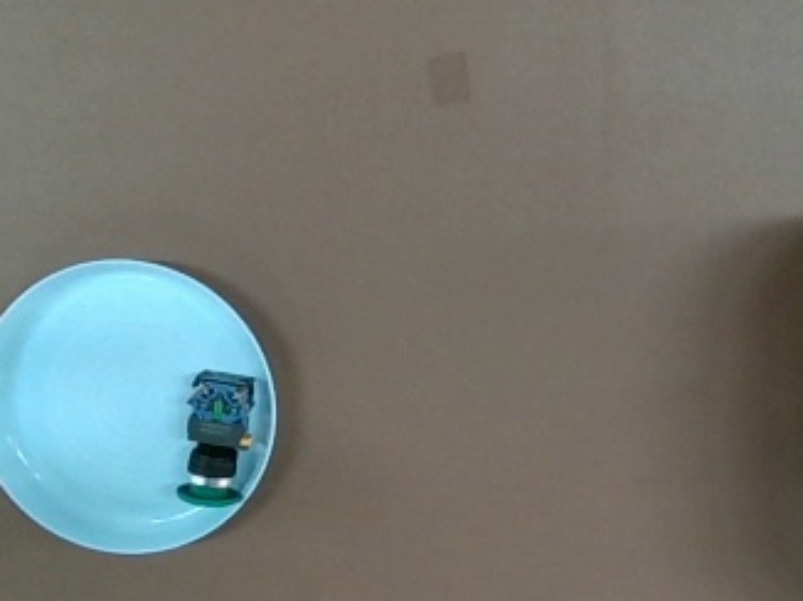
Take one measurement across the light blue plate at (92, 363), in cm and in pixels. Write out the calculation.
Real span ≈ 18.2 cm
Opposite edges: (22, 509), (227, 304)
Apparent span = sqrt((227 - 22)^2 + (509 - 304)^2) = 290 px
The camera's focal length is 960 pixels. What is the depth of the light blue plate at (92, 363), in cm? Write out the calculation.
Distance = focal length * real span / apparent span = 960 * 18.2 / 290 = 60.2 cm
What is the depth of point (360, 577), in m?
0.619
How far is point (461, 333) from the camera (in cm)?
59.7
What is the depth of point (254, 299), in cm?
59.3
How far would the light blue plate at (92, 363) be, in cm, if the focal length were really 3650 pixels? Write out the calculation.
Distance = focal length * real span / apparent span = 3650 * 18.2 / 290 = 229.1 cm
